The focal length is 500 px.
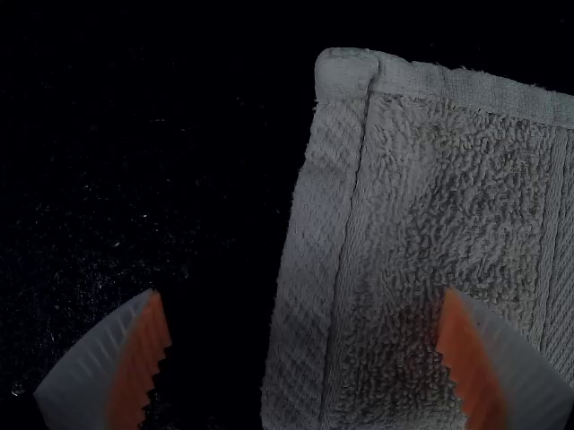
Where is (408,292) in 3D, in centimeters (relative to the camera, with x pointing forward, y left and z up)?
(14.7, -2.9, -2.1)

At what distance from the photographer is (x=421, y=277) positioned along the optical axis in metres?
0.15

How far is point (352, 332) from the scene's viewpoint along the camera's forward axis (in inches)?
5.75

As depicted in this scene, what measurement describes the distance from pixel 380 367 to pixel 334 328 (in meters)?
0.02

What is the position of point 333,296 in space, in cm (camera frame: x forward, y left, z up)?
(14.5, -0.6, -2.1)

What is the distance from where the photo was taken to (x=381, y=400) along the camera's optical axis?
14.8 centimetres

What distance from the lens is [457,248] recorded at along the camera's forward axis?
0.483 feet

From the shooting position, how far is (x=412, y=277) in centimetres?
14.7

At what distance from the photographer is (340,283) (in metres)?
0.14

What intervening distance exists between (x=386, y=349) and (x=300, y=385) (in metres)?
0.03

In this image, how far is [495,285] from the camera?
147mm

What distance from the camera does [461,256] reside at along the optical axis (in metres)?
0.15

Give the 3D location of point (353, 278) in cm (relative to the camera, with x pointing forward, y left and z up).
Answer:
(14.5, -1.2, -1.6)

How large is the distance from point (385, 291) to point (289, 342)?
0.108 feet

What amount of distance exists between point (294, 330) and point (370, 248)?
0.110 ft

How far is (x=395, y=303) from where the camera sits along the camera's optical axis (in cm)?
14.7
